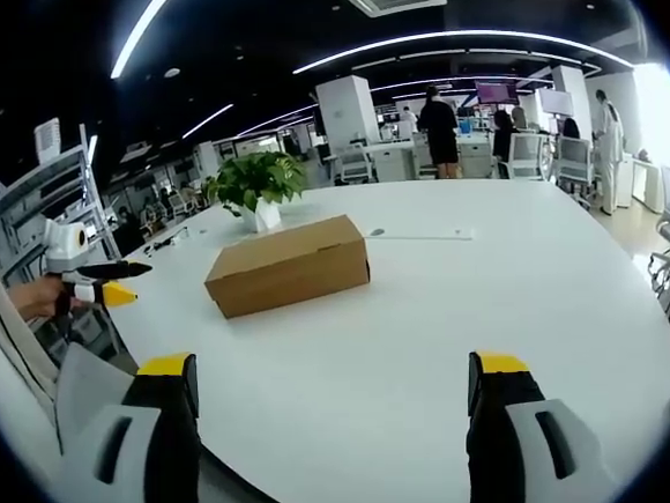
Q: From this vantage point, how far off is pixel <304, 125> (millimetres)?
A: 5505 millimetres from the camera.
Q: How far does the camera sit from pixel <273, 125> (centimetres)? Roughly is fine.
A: I'd say 550 centimetres.
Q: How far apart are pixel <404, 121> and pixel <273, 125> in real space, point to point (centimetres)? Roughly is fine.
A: About 328 centimetres, straight-line.
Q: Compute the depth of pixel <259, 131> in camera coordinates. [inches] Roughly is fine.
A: About 217 inches from the camera.
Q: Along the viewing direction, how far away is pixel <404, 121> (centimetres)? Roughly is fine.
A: 503 centimetres, roughly.
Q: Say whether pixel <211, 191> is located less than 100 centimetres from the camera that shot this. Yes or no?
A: Yes.
